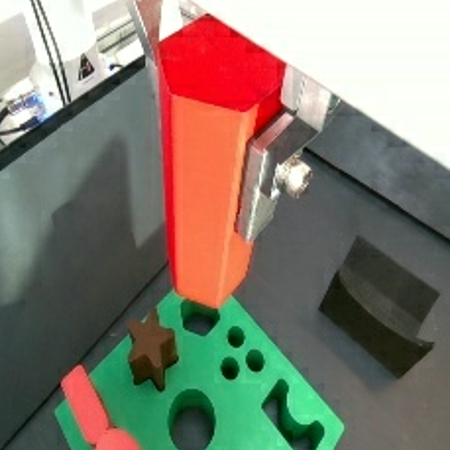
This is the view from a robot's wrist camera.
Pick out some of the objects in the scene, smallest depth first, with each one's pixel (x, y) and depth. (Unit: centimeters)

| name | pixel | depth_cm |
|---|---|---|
| red plastic piece | [219, 89] | 11.4 |
| red plastic piece | [85, 403] | 29.9 |
| brown star block | [154, 348] | 32.5 |
| black curved block | [384, 307] | 44.6 |

